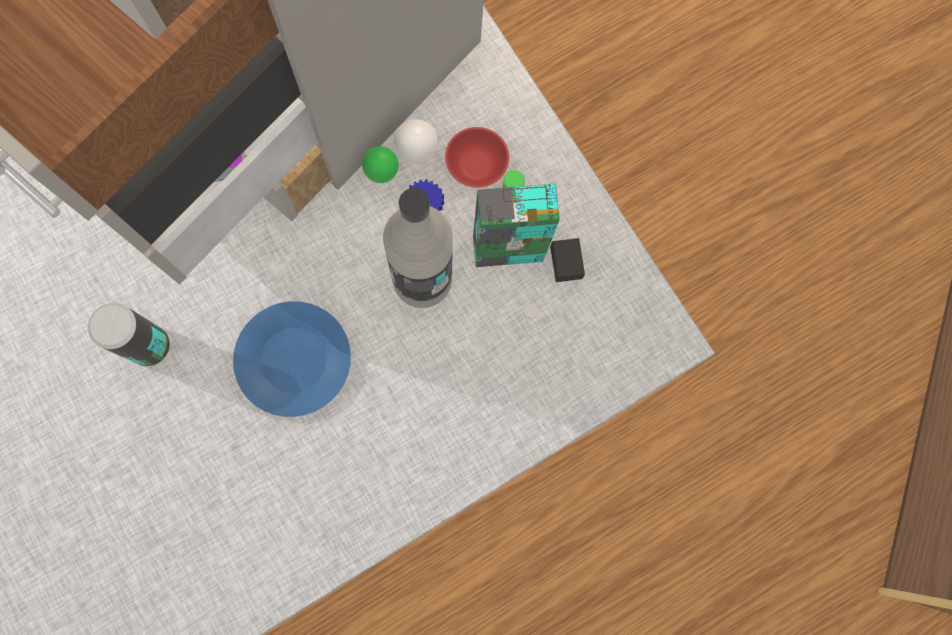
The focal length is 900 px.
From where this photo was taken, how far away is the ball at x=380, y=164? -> 1.144 m
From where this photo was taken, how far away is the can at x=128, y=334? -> 1.001 m
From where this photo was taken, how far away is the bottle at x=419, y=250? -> 0.945 m
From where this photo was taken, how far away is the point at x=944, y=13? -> 2.179 m
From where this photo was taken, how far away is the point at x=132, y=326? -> 1.004 m
